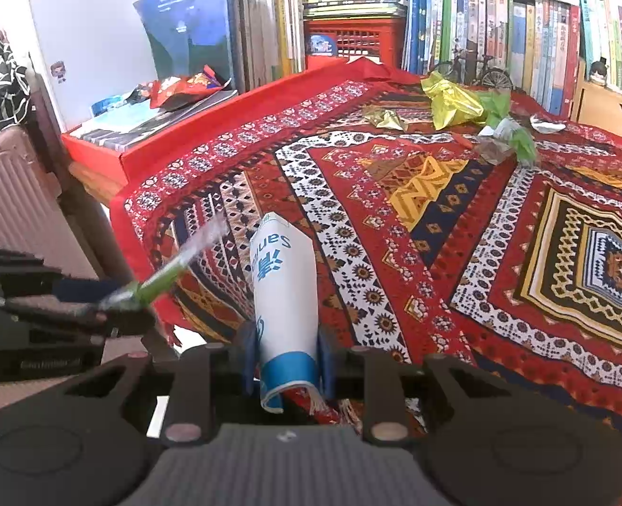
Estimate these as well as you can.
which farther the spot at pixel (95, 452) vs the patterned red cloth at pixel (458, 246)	the patterned red cloth at pixel (458, 246)
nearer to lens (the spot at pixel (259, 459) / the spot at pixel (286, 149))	the spot at pixel (259, 459)
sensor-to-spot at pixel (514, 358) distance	194mm
